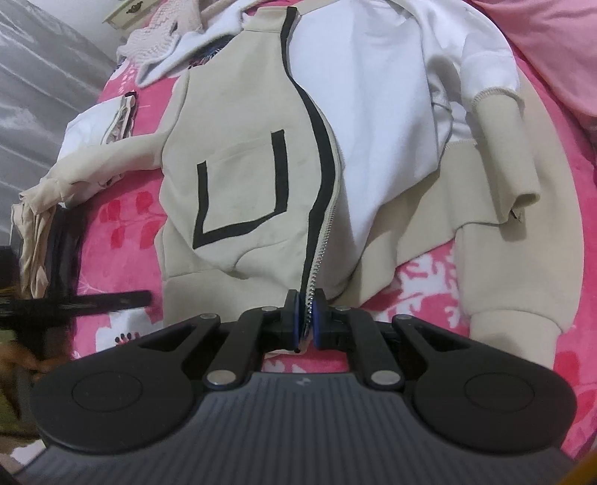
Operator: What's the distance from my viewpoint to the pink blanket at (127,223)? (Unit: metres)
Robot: 0.373
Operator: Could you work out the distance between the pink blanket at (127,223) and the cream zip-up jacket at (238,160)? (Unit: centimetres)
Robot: 25.0
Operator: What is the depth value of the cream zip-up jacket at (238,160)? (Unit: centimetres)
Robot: 25.5
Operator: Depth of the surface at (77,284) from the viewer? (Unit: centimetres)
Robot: 38.8
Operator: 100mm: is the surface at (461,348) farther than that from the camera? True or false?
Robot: false
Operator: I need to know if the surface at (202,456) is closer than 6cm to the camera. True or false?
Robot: true
